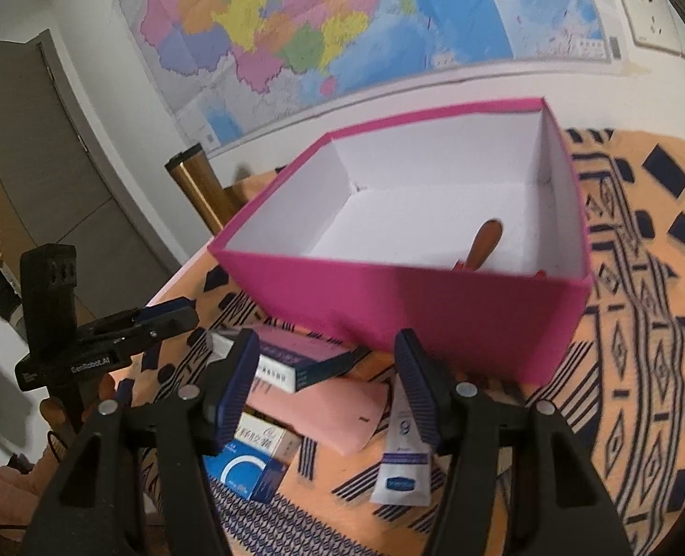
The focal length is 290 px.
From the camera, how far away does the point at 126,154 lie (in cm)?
90.3

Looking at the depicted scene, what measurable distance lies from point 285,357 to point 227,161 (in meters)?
0.599

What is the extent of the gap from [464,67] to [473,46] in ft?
0.107

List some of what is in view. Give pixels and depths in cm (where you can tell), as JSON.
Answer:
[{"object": "gold tumbler", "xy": [201, 188], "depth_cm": 46.7}, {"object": "open magenta box", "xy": [455, 315], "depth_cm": 13.8}, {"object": "blue-and-white carton", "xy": [252, 465], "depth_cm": 16.1}, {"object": "purple-and-white carton", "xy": [299, 362], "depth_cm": 18.7}, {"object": "door", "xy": [31, 155]}, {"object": "pink flat package", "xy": [333, 413], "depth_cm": 19.0}]

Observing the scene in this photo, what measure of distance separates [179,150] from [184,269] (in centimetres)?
43.1

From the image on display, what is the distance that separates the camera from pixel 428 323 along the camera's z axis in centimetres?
15.7

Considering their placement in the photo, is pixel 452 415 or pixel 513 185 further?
pixel 513 185

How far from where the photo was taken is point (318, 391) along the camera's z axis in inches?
8.13

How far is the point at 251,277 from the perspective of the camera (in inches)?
9.39

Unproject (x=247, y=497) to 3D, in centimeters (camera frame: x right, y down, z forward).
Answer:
(-6.0, 14.7, 14.3)

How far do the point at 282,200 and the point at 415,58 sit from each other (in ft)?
0.823

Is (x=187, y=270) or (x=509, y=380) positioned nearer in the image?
(x=509, y=380)

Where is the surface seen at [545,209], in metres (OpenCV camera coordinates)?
(0.214, -0.068, 0.243)

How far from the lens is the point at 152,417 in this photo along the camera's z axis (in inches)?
2.52

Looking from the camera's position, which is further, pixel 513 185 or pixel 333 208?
pixel 333 208

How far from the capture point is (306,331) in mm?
275

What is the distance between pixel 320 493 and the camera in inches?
6.09

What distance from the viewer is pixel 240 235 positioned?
280 mm
